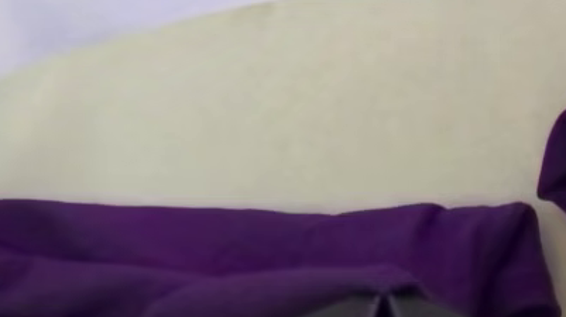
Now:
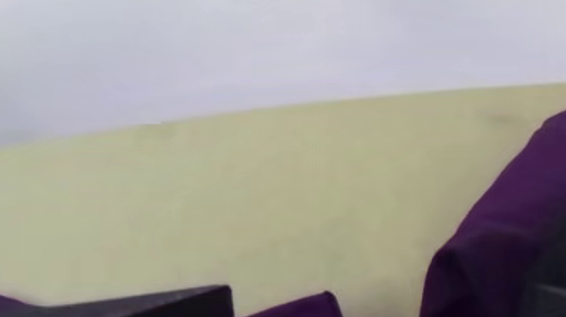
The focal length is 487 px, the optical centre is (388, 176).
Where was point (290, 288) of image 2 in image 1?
[401, 162]
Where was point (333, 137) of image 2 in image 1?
[441, 10]
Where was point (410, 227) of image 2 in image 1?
[523, 99]
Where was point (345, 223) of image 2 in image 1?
[456, 94]
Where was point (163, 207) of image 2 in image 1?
[263, 85]
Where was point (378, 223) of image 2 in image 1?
[491, 94]
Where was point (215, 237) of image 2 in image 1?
[320, 111]
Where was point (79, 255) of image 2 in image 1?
[175, 139]
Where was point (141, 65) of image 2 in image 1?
out of view
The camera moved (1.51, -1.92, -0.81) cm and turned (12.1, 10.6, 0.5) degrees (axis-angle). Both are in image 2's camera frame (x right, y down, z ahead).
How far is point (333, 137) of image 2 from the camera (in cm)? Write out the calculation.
Same point in image 1: (441, 10)
Lens distortion: too large to triangulate
Depth by eye: about 38.5 cm
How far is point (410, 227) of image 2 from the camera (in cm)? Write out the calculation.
Same point in image 1: (523, 99)
Lens distortion: too large to triangulate
Depth by eye: about 32.5 cm
